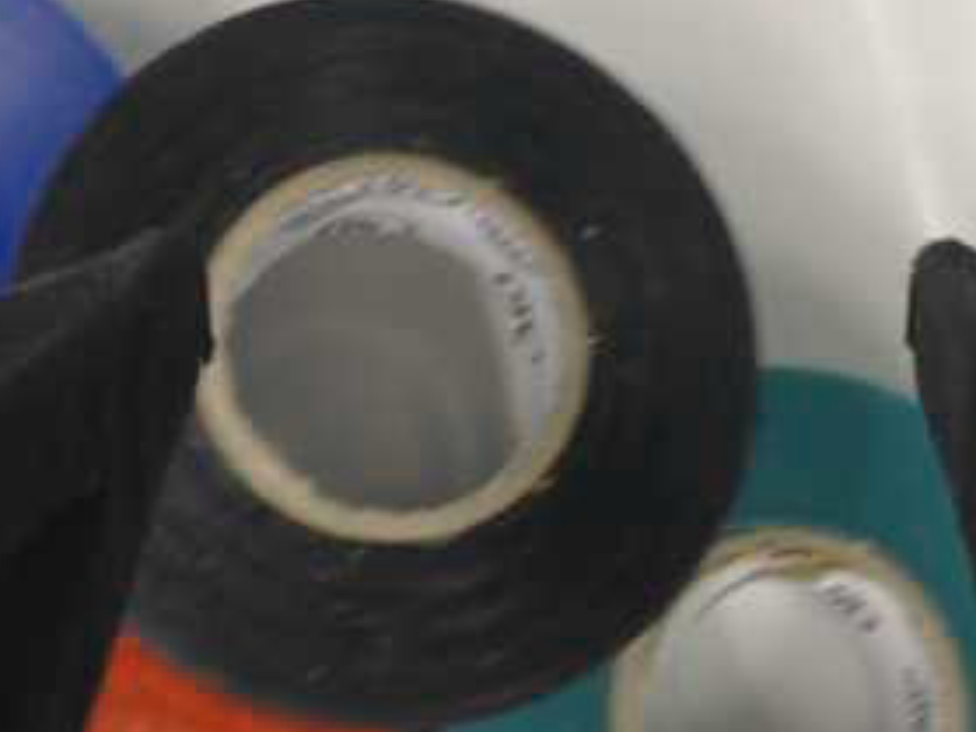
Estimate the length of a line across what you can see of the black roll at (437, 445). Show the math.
Real size: about 6.9 cm
Edge pixels: (297, 0), (518, 698)
Size in the image = sqrt((518 - 297)^2 + (698 - 0)^2) = 732 px
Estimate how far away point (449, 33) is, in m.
0.221
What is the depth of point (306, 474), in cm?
24.4
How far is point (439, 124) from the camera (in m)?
0.218
